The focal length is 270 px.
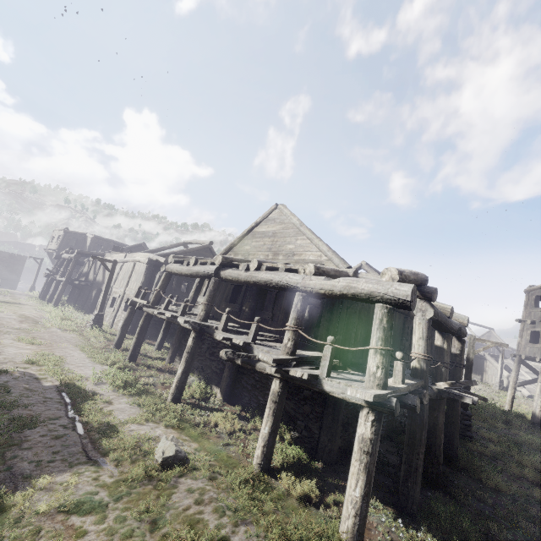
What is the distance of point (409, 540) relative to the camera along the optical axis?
550 cm

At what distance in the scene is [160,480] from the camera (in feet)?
17.5

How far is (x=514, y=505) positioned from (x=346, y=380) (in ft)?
21.7

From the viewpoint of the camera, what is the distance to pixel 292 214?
12.3m

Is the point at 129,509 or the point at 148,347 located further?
the point at 148,347

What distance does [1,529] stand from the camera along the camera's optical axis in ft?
12.3

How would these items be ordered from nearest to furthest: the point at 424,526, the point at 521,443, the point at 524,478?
the point at 424,526, the point at 524,478, the point at 521,443

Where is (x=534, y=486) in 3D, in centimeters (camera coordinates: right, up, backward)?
(903, -739, -925)

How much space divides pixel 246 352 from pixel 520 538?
779 cm

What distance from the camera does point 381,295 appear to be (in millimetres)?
6055

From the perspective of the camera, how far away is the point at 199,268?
1152 centimetres

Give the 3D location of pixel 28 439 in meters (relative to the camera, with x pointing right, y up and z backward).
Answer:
(-5.09, -3.54, -5.68)

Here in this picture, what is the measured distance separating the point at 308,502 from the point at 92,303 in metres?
24.7

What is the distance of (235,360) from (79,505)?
4456 mm

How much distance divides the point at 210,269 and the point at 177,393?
4644 mm

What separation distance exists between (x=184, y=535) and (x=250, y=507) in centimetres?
141

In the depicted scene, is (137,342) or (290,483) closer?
(290,483)

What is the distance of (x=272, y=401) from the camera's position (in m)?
6.88

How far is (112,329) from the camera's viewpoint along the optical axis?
61.1 feet

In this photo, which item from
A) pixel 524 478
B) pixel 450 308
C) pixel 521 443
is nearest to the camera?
pixel 450 308

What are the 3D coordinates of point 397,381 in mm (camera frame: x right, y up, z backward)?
(2908, -2541, -6184)

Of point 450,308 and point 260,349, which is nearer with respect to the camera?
point 260,349

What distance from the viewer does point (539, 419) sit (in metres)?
18.9
